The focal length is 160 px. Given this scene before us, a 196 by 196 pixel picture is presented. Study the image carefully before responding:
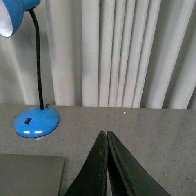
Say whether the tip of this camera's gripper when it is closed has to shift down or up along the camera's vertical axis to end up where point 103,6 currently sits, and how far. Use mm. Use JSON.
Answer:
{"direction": "up", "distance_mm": 256}

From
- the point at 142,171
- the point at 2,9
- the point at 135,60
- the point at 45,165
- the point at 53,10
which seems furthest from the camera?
the point at 135,60

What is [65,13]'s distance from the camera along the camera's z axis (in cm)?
43.7

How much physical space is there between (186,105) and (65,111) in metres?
0.438

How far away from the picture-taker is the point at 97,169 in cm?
6.7

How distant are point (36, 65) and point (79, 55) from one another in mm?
151

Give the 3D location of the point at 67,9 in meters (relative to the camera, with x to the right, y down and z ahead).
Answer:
(-0.082, -0.240, 0.437)

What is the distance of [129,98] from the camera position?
1.923 ft

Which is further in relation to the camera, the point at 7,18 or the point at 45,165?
the point at 45,165

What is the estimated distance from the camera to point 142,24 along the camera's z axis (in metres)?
0.433

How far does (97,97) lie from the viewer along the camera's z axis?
58.2cm

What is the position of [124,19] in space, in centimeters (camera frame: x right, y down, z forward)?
(7.0, -20.7, 43.3)

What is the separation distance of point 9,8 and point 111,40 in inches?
10.33

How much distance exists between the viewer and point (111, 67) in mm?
514

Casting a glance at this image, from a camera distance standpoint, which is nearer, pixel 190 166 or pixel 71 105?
pixel 190 166

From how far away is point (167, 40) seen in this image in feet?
1.587

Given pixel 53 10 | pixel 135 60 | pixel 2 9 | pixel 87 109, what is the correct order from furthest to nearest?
1. pixel 87 109
2. pixel 135 60
3. pixel 53 10
4. pixel 2 9

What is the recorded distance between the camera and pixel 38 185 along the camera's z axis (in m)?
0.326

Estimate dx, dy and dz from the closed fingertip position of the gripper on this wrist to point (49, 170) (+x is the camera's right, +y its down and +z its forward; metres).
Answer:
(-0.111, 0.141, 0.258)

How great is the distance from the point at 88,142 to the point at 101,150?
0.385 m

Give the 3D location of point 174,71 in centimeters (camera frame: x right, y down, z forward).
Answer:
(26.0, -9.0, 57.1)

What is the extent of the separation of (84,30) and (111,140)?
0.424 m

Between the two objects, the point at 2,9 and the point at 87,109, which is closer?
the point at 2,9

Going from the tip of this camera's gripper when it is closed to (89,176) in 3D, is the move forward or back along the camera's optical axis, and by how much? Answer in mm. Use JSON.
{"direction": "back", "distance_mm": 37}

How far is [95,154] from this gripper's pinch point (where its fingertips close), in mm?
25

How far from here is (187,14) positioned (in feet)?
1.407

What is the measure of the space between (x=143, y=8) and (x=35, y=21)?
0.270m
